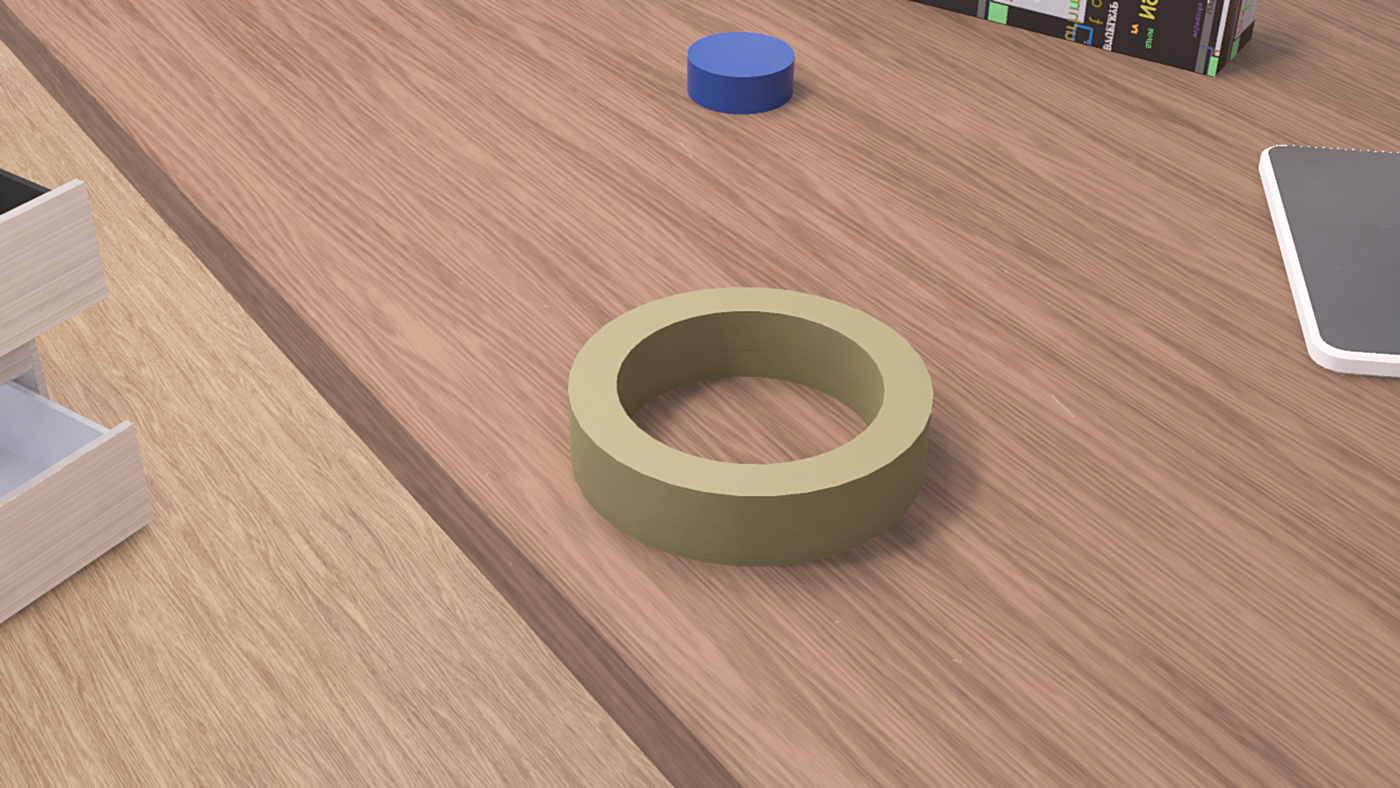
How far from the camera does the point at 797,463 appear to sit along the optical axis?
0.47 metres

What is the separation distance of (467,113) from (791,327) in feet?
0.71

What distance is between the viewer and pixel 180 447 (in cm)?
205.7

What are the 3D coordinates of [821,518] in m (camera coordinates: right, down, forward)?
(0.032, 0.033, 0.471)

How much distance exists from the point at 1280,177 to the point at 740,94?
20.3 centimetres

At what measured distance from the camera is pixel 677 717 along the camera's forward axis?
17.07 inches

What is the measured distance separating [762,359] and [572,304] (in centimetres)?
7.4

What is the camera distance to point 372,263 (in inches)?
23.70

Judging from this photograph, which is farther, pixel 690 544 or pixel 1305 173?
pixel 1305 173

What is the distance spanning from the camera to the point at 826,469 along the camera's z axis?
472 mm

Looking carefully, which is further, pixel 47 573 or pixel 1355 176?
pixel 47 573

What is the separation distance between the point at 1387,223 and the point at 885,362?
0.22 metres

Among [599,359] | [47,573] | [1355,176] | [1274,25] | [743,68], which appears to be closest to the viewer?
[599,359]

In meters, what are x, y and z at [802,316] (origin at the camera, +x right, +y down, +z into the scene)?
(0.031, -0.023, 0.533)

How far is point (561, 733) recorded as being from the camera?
1695 mm

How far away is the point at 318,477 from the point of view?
2014 millimetres

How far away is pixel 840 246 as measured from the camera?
0.61 meters
